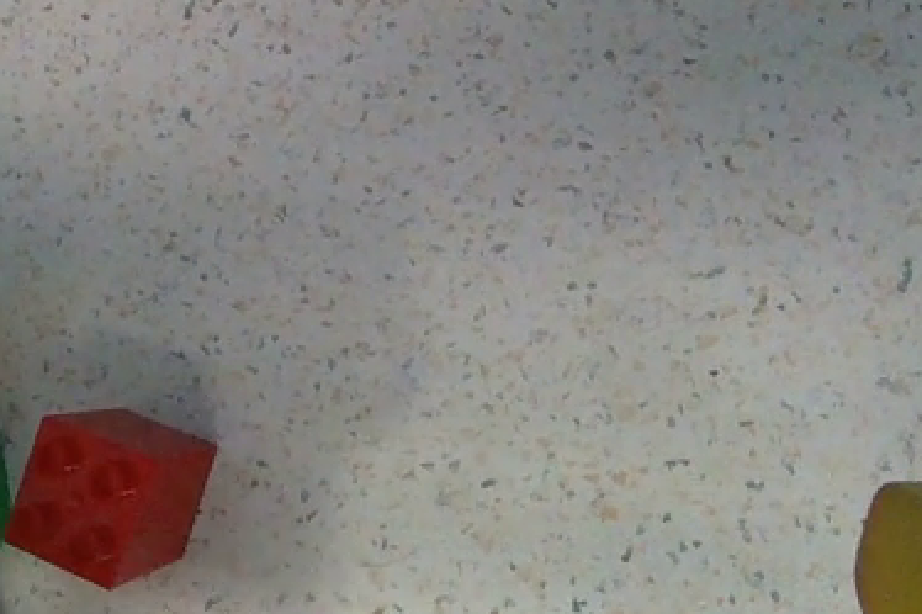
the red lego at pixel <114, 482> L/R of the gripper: left
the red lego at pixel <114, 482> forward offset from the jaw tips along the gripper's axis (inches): 4
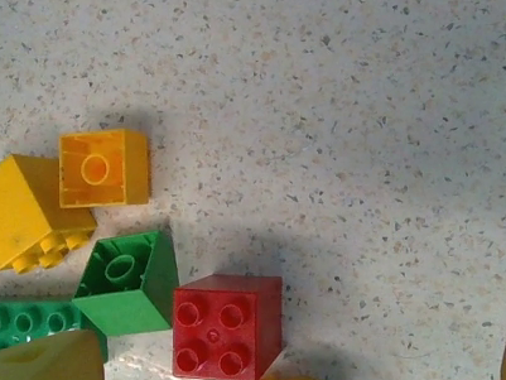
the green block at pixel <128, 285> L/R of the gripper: left
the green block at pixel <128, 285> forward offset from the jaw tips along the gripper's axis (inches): 4
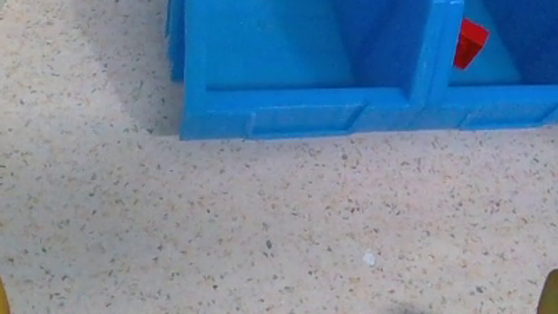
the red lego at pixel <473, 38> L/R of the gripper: right
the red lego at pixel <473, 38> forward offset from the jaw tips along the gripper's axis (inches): 13
